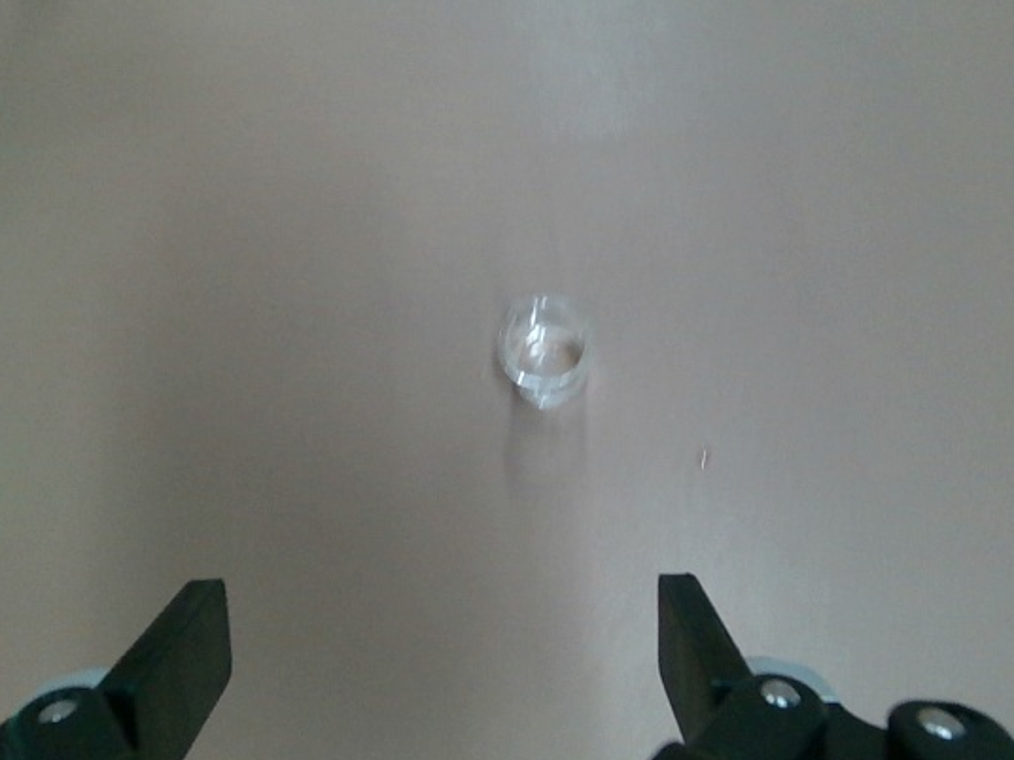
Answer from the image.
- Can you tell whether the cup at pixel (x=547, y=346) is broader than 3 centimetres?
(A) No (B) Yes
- B
